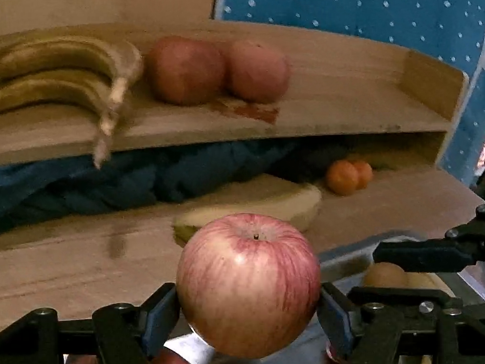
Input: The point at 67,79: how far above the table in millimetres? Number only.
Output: 92
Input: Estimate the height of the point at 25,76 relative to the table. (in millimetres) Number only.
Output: 96
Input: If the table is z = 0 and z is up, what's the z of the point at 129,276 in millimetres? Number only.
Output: 0
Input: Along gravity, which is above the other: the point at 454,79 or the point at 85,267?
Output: point at 454,79
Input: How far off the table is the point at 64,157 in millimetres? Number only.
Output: 54
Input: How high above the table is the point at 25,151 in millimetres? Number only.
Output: 63
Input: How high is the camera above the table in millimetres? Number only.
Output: 180
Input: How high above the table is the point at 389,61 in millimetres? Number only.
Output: 108
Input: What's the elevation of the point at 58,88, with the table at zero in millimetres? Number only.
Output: 85
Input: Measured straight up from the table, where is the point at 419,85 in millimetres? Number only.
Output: 89
